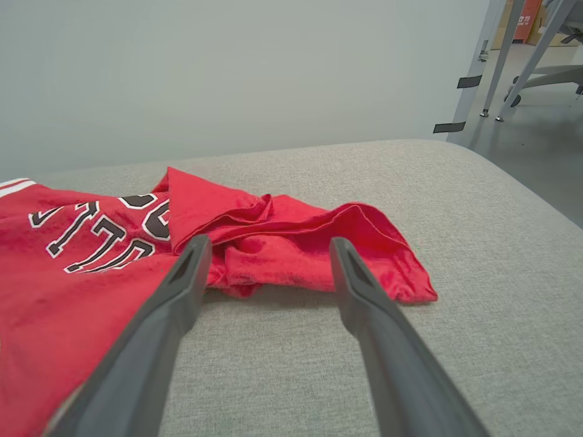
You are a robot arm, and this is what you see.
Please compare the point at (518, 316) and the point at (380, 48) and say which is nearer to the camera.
The point at (518, 316) is the nearer one.
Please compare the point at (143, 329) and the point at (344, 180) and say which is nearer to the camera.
The point at (143, 329) is the nearer one.
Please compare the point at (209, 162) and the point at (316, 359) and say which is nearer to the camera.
The point at (316, 359) is the nearer one.
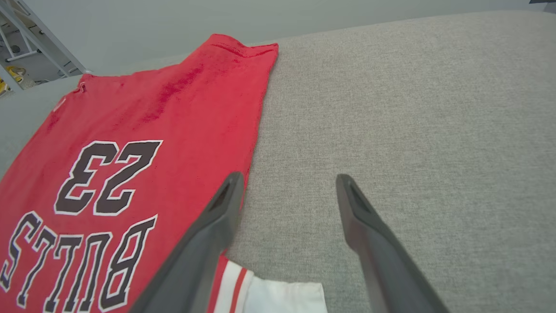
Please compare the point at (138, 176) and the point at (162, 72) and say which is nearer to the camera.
The point at (138, 176) is the nearer one.
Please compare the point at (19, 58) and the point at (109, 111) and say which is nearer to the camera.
The point at (109, 111) is the nearer one.
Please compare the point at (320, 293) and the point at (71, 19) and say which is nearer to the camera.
The point at (320, 293) is the nearer one.
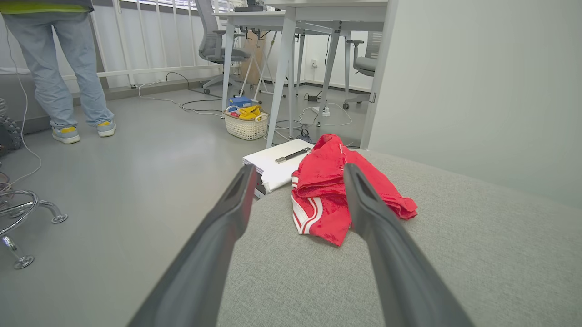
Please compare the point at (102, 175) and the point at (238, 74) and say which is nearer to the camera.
The point at (102, 175) is the nearer one.
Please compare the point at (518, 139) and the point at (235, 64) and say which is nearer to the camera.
The point at (518, 139) is the nearer one.
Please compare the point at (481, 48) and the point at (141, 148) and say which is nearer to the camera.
The point at (481, 48) is the nearer one.
